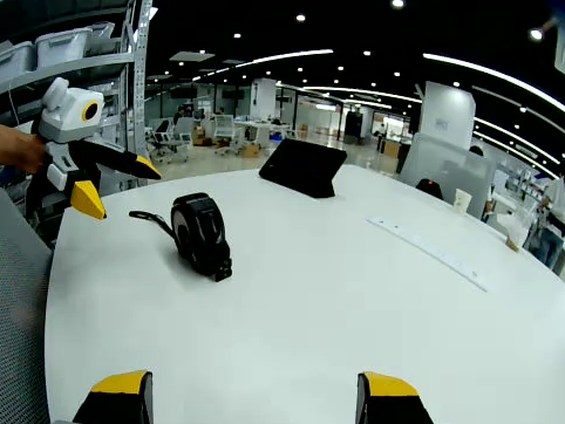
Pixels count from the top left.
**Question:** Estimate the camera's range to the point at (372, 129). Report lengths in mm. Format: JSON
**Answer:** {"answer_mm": 5268}

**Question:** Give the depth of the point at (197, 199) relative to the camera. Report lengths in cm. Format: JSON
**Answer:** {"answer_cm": 28.4}

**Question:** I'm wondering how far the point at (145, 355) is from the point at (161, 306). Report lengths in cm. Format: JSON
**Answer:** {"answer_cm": 6.4}

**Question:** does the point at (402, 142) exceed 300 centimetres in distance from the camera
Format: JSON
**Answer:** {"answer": true}

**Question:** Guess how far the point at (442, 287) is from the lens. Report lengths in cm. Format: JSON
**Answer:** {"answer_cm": 31.8}

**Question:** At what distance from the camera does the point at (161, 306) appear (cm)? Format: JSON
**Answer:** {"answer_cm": 21.9}

